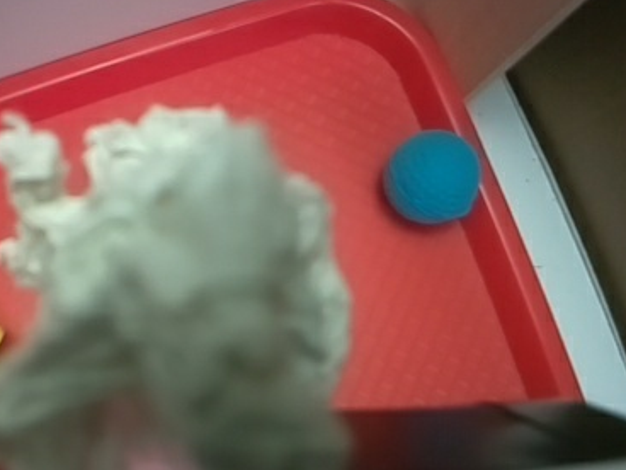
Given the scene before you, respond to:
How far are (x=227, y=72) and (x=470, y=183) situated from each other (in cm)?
12.5

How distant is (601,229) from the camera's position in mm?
303

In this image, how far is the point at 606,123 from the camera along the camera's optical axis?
280 millimetres

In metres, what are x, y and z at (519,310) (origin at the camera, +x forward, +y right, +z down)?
(0.276, 0.096, 0.035)

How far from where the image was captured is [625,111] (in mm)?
269

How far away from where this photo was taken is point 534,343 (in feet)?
0.899

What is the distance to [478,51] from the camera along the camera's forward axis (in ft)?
0.900

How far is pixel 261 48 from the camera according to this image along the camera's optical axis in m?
0.286

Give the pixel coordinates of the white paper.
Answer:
(184,315)

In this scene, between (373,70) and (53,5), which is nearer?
(53,5)

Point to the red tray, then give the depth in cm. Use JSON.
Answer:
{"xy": [438, 315], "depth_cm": 27.5}

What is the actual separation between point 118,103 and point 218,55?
0.054 metres

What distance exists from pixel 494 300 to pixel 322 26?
0.157 metres

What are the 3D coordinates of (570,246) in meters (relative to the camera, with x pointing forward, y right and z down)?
(0.311, 0.133, 0.006)

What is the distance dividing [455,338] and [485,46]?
132 millimetres

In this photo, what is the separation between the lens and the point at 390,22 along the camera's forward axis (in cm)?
28.9

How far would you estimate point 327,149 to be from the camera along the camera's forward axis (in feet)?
0.922
